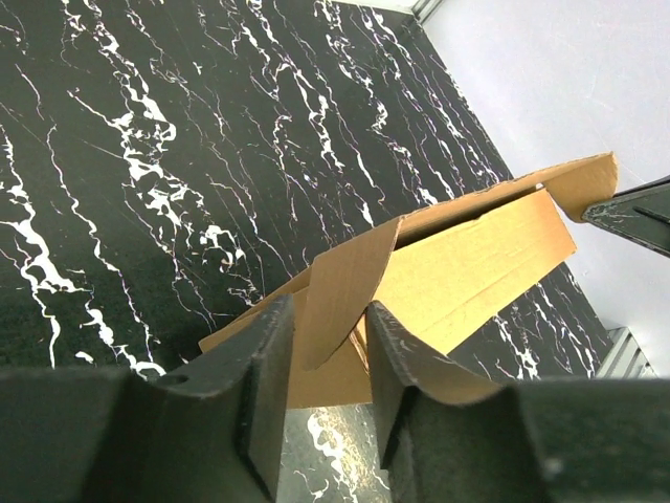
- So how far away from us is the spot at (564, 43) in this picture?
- 0.675 m
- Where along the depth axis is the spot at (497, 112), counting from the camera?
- 0.784 m
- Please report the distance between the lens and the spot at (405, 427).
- 0.077 m
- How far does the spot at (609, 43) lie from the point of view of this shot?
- 0.634 m
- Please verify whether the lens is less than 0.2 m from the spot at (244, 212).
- no
